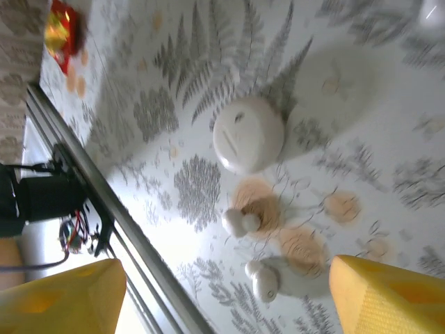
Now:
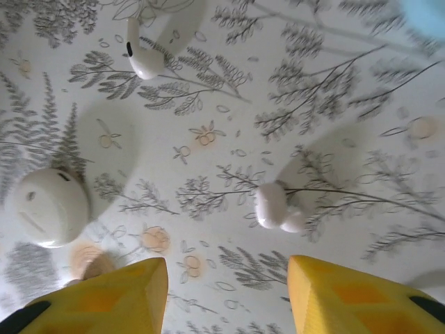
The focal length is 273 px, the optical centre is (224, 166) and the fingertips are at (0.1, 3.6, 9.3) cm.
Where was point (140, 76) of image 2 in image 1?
[422, 23]
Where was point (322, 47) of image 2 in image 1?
out of view
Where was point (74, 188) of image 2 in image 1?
[278, 125]
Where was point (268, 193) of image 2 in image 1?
out of view
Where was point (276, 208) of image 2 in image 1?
out of view
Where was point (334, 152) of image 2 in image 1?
out of view
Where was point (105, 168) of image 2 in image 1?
[316, 115]
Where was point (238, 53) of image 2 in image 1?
out of view
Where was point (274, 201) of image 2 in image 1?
out of view
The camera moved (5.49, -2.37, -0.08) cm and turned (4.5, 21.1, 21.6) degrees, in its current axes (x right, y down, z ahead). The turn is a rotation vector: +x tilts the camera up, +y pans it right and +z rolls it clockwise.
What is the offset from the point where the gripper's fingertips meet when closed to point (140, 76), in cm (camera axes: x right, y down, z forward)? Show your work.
Same point in image 1: (422, 23)
Lens distortion: small
With the camera's turn undone = (422, 23) rotated by (-4.5, -21.1, -21.6) degrees = (246, 31)
Parallax in x = 246 - 140 = 106 px
Pixels from centre = 246 - 224 = 22 px
Depth = (focal length × move right - pixels from centre × move ahead) / parallax = (273 × 5.49 - 22 × (-0.08)) / 106 = (1498.77 - (-1.76)) / 106 = 1500.53 / 106 = 14.2 cm
Right of the camera = (x - centre x) × depth / focal length = (140 - 224) × 14.2 / 273 = -4.4 cm
Down from the camera = (y - centre y) × depth / focal length = (76 - 166) × 14.2 / 273 = -4.7 cm
From the fingertips = (right, down, depth) - fingertips = (-4.4, -4.7, 14.2) - (0.1, 3.6, 9.3) = (-4.5, -8.3, 4.9) cm
If I closed now, would that point be between the fingertips? no
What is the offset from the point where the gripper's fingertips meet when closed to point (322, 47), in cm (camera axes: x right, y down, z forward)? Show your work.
Same point in image 1: out of view, so can't triangulate
Depth by eye ≈ 11.8 cm
Right of the camera = (x - centre x) × depth / focal length = (322 - 224) × 11.8 / 273 = 4.2 cm
Down from the camera = (y - centre y) × depth / focal length = (47 - 166) × 11.8 / 273 = -5.1 cm
From the fingertips = (right, down, depth) - fingertips = (4.2, -5.1, 11.8) - (0.1, 3.6, 9.3) = (4.1, -8.7, 2.5) cm
If I closed now, would that point be between the fingertips? no
